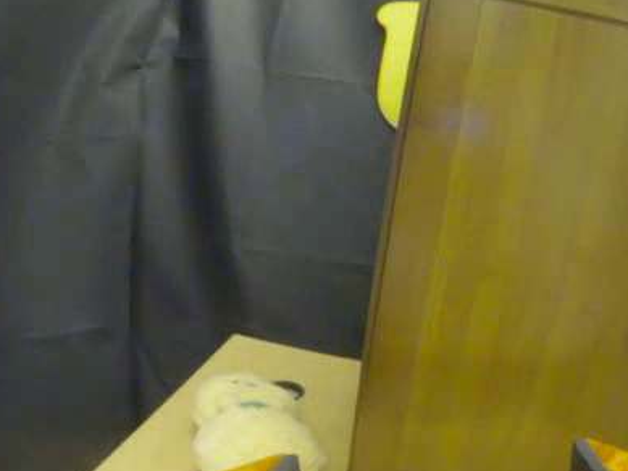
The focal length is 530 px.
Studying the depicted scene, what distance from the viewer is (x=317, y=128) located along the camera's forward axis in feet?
2.952

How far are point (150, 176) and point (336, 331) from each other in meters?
0.495

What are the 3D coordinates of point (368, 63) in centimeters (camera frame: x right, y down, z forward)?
(8.8, -34.1, 85.6)

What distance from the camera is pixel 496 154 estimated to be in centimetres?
24.3

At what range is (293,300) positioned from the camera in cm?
98.3

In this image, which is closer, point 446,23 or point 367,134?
point 446,23

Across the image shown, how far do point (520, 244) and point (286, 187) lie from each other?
70.7 centimetres

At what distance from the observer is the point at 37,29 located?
77.4cm

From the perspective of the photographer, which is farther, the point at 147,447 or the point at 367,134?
the point at 367,134

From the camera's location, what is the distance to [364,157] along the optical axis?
0.895m

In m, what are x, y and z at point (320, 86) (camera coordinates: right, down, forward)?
(0.005, -0.298, 0.882)

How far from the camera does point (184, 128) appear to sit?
3.128ft

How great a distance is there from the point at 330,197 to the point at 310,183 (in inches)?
1.81

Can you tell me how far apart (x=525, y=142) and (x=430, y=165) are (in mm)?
50

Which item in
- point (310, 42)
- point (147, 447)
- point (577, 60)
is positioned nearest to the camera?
point (577, 60)

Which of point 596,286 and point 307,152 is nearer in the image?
point 596,286

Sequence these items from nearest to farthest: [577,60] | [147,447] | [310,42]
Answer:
[577,60]
[147,447]
[310,42]

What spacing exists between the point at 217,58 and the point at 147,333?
66.4cm

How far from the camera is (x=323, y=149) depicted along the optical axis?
0.906 meters

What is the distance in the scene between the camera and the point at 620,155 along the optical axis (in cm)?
23.0

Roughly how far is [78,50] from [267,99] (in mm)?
391

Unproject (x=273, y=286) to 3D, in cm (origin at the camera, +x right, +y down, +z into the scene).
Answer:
(-7.9, 11.1, 98.6)

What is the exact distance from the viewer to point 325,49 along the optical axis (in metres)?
0.869
